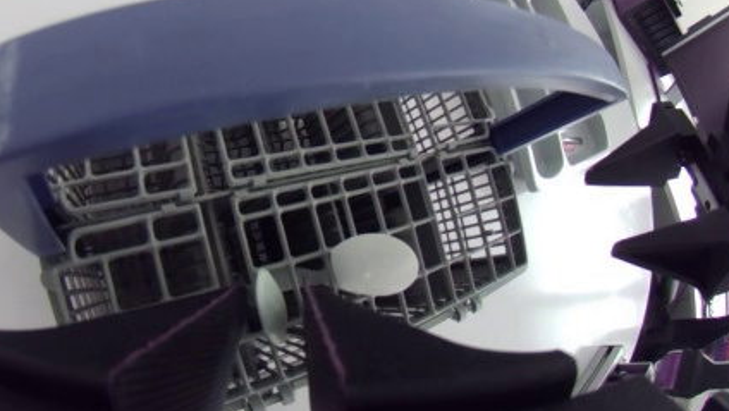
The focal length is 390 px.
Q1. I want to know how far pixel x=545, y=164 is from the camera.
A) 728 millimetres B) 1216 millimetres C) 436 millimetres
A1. C) 436 millimetres

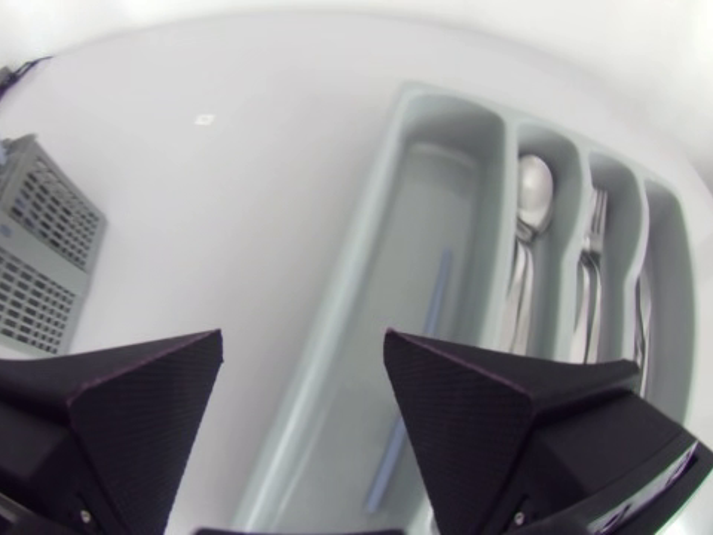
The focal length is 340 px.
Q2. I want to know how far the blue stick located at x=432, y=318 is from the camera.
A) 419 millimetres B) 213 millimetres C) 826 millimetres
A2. B) 213 millimetres

